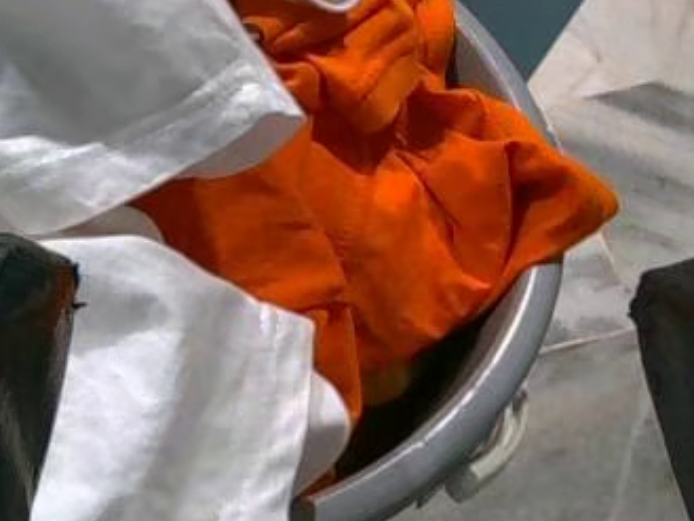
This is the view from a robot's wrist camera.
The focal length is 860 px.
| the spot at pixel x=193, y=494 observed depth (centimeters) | 19.5 |
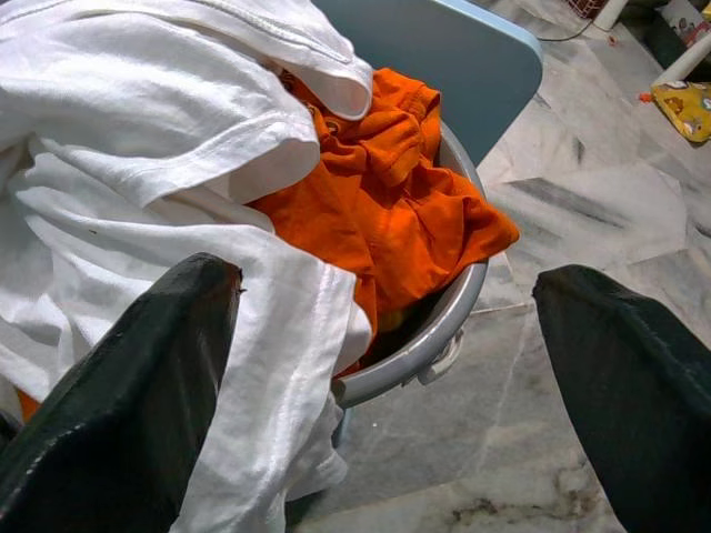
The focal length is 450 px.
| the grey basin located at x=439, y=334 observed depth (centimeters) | 27.5 |
